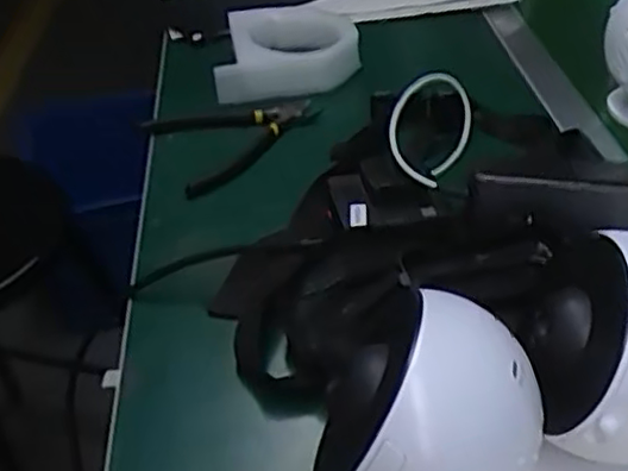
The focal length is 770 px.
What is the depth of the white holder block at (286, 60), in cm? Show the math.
Opposite edges: (212, 71), (359, 54)
Real size: about 14.2 cm
Size in the image = sqrt((359 - 212)^2 + (71 - 54)^2) = 148 px
Distance from the camera = focal length * real size / size in the image = 770 * 14.2 / 148 = 73.9 cm
